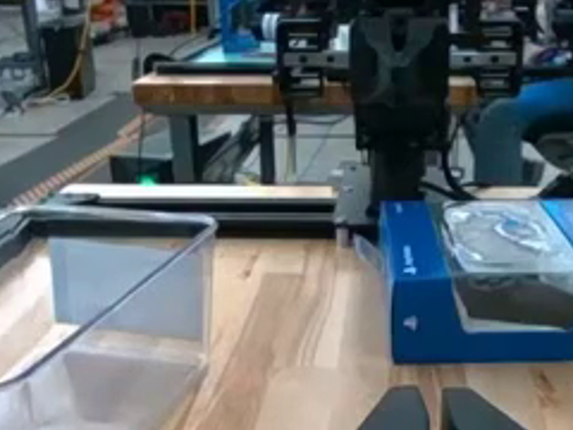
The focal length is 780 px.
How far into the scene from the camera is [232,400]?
48.3cm

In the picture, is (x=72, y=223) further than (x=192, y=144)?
No

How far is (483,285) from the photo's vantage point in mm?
493

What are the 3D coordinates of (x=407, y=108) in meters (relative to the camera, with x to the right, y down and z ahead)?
(0.103, -0.089, 0.656)

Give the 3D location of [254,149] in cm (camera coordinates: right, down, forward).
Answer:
(-9.0, -19.5, 241.4)

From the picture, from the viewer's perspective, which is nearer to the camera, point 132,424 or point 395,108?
point 132,424

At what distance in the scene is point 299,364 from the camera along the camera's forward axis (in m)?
0.517

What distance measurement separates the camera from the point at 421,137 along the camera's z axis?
678 millimetres

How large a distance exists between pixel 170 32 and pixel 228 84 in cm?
353.6

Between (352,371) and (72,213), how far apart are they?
14.12 inches

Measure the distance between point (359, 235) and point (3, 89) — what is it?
4567 millimetres

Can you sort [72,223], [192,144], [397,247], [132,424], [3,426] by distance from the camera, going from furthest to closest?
1. [192,144]
2. [72,223]
3. [397,247]
4. [132,424]
5. [3,426]

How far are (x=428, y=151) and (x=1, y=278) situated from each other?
1.246 ft

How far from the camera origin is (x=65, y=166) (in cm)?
376.8

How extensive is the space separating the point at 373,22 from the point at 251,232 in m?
0.250

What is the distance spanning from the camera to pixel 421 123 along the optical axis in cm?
66.7

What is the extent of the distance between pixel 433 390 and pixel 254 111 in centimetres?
127.8

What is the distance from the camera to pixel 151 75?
174.7 centimetres

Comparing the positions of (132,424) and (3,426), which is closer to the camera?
(3,426)

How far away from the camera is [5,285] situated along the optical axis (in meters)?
0.659

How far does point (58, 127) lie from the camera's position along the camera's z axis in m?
4.481

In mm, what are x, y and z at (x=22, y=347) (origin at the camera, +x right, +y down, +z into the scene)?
(-181, 93, 552)

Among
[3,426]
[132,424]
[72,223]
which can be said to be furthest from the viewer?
[72,223]
